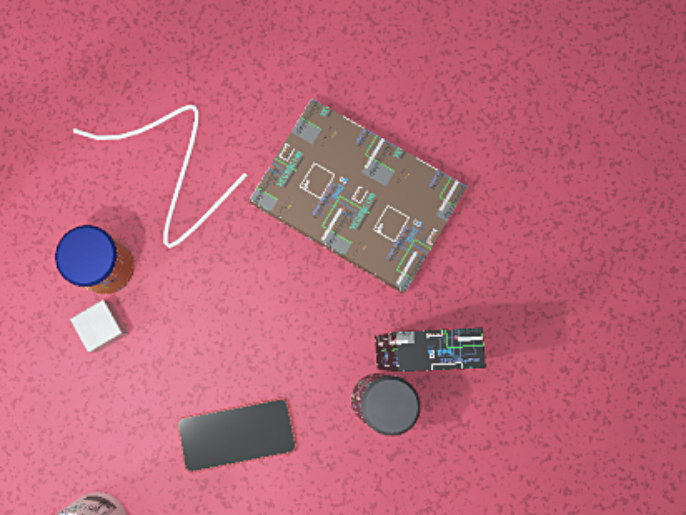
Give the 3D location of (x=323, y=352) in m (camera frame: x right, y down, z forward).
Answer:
(-0.027, 0.123, 0.936)

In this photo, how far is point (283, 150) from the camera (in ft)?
3.089

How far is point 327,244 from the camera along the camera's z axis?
3.050 feet

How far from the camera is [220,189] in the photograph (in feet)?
3.128

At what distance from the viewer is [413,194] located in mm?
948

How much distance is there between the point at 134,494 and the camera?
89.0 centimetres

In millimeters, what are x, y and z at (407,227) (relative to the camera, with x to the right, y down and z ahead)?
(79, -38, 942)

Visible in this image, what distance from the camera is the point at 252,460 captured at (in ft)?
2.962

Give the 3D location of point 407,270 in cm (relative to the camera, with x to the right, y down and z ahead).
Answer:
(7.9, 1.7, 93.4)

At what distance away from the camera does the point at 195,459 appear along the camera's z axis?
2.938 feet

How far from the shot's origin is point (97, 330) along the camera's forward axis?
0.867m

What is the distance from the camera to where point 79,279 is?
0.813 meters
